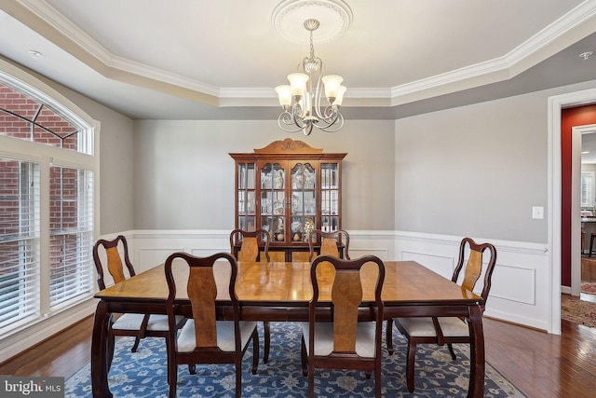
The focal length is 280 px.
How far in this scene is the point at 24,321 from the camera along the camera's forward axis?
96.7 inches

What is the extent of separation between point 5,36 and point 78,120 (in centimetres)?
116

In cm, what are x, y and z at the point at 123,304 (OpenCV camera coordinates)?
(-108, 65, 177)

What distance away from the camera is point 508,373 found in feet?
7.14

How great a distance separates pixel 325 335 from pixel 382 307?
1.46 ft

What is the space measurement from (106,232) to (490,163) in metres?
4.69

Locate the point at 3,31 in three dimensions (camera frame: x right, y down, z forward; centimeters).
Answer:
(-202, -115, 196)

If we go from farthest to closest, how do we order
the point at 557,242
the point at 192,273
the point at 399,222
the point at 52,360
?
the point at 399,222 → the point at 557,242 → the point at 52,360 → the point at 192,273

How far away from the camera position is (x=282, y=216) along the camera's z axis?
12.4 feet

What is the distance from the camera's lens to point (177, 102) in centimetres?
335

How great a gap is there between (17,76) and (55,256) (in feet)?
5.37

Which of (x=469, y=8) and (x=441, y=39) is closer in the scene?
(x=469, y=8)

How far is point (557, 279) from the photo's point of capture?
288 cm

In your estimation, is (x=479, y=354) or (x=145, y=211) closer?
(x=479, y=354)

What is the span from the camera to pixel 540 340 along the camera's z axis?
8.92 ft

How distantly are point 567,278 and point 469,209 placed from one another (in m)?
1.93

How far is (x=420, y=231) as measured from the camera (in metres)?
3.83

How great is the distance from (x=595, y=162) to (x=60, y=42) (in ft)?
37.6

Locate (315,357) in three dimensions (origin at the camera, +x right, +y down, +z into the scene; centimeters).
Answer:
(10, 95, 171)

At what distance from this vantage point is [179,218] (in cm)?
409

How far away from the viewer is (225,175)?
4078mm

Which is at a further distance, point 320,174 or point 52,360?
point 320,174

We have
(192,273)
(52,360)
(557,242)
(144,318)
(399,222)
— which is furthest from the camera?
(399,222)
